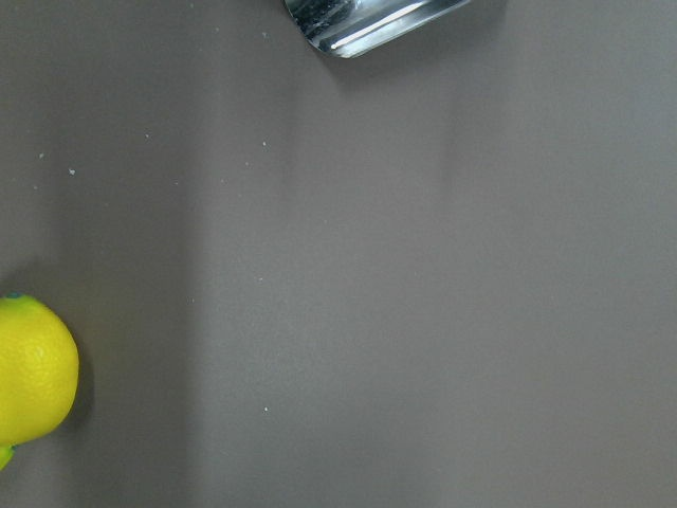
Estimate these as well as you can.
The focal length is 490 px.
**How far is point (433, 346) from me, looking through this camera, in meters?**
It's roughly 0.338 meters from the lens.

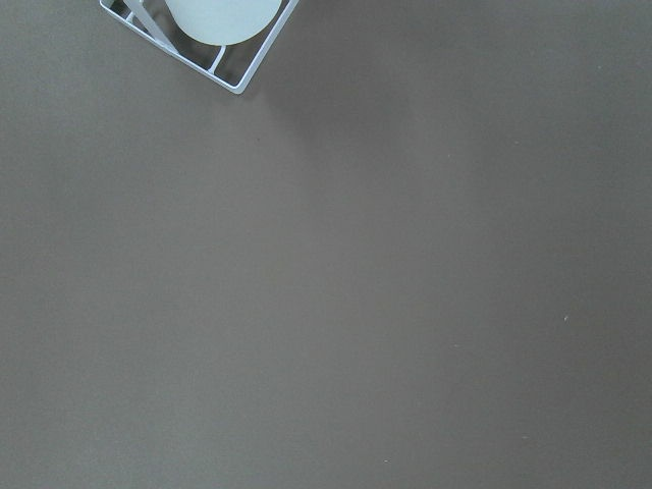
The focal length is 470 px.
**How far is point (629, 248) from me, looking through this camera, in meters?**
It's roughly 0.379 meters from the lens.

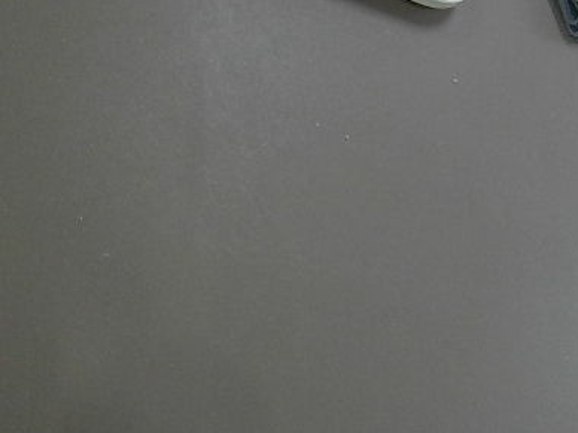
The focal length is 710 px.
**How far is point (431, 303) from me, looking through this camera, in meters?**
It's roughly 0.323 meters from the lens.

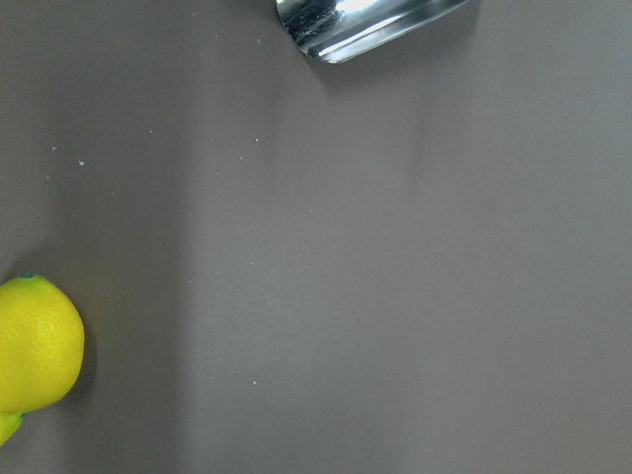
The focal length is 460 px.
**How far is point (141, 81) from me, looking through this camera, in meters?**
It's roughly 0.298 meters from the lens.

